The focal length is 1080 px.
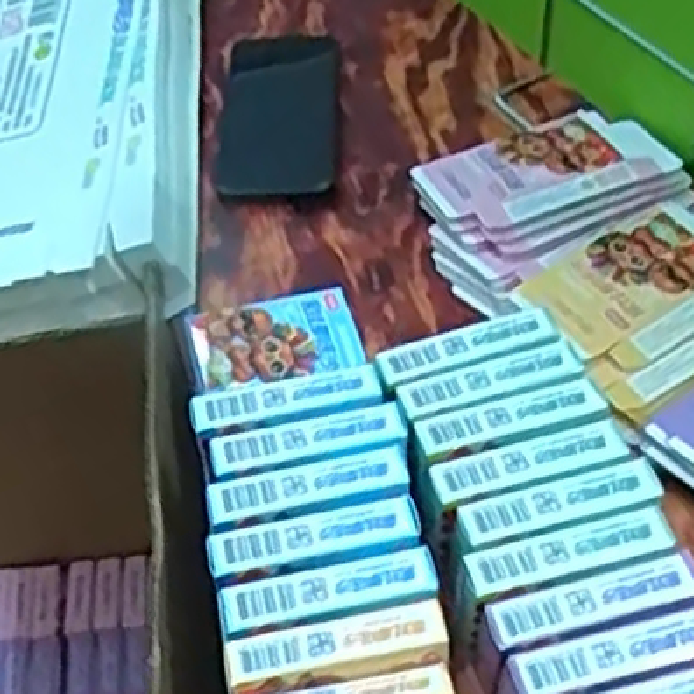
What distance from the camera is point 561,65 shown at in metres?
0.77

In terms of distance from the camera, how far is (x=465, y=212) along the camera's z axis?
0.66 m

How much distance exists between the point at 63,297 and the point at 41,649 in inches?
14.26

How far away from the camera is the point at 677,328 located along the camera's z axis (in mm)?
612

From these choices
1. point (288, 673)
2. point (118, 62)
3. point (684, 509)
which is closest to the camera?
point (288, 673)

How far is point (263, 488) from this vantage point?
49.4 centimetres

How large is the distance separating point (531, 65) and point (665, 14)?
25.7cm

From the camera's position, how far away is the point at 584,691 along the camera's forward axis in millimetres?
429

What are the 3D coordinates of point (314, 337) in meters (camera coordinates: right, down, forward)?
(-0.018, -0.005, 0.604)

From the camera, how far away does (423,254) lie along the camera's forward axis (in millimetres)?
674

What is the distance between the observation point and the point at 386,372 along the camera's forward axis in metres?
0.53

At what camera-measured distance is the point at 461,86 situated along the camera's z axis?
0.77 meters

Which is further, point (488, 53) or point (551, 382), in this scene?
point (488, 53)

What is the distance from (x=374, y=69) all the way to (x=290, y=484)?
0.40 metres

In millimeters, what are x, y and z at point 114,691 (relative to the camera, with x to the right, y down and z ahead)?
(-182, 270, 835)

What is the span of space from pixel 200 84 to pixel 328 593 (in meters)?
0.44

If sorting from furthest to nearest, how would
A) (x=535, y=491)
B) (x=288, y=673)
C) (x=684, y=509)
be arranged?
(x=684, y=509)
(x=535, y=491)
(x=288, y=673)

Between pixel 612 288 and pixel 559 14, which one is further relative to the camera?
pixel 559 14

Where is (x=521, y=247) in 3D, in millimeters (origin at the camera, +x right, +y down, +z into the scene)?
(104, -58, 650)

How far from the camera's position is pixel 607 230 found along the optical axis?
0.65m

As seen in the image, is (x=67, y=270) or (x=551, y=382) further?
(x=67, y=270)

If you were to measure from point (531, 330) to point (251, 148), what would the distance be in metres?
0.28

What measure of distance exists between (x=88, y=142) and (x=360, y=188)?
174mm
